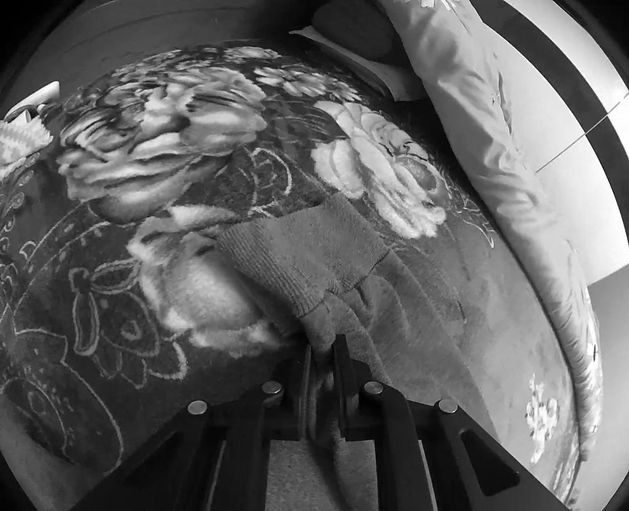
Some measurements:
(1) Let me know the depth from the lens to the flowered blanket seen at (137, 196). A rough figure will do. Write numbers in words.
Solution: twelve centimetres
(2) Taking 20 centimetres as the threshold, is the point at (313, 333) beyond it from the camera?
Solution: nope
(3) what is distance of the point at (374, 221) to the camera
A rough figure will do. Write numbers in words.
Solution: nineteen centimetres
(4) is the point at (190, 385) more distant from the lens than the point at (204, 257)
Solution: nope
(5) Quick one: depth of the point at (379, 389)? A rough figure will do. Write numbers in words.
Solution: seven centimetres
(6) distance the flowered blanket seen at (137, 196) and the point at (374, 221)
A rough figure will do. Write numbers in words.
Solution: eighteen centimetres
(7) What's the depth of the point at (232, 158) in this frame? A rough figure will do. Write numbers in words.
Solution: sixteen centimetres
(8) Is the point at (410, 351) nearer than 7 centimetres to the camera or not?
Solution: nope
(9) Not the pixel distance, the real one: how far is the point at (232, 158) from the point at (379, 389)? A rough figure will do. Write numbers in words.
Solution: seventeen centimetres
